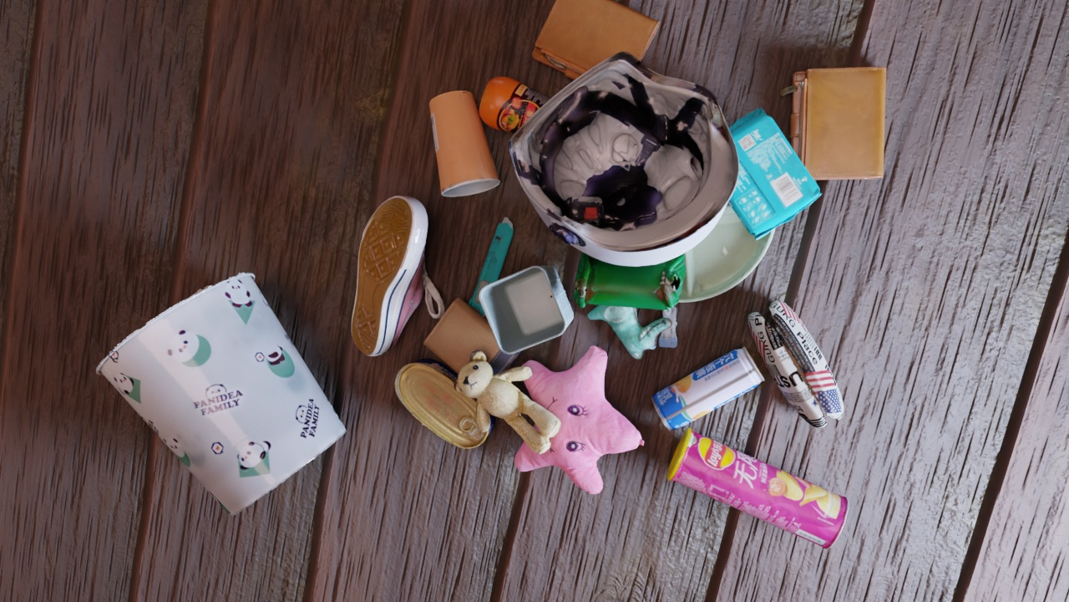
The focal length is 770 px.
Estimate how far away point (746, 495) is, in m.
0.926
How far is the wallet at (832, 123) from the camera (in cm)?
91.5
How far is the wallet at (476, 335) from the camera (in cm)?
103.4
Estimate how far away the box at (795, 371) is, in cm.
93.7
